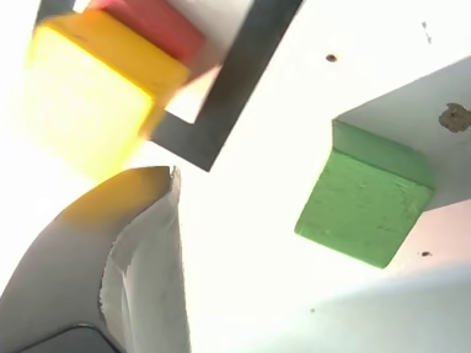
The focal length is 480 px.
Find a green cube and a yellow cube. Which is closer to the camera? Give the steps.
Green cube: pixel (373, 191), depth ≈ 17.8 cm
Yellow cube: pixel (100, 84), depth ≈ 14.2 cm
Comparison: 14.2 < 17.8
Answer: yellow cube
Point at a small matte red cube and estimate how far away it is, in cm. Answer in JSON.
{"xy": [129, 0], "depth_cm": 17.3}
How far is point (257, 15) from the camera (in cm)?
19.6
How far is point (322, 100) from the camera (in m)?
0.205
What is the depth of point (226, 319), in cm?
27.3
